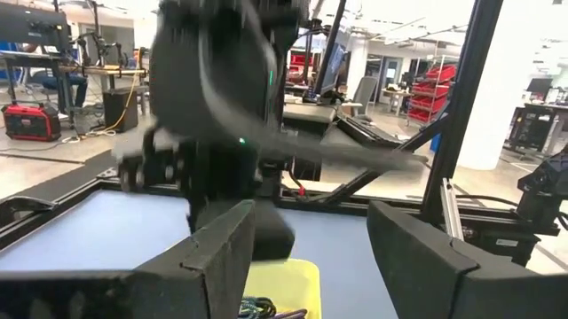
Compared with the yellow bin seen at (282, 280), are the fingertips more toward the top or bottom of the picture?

top

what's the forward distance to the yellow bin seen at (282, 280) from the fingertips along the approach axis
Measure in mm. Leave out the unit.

190

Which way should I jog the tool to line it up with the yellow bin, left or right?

left

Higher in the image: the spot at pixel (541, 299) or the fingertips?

the fingertips

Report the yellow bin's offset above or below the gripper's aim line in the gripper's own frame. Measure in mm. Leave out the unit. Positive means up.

-207

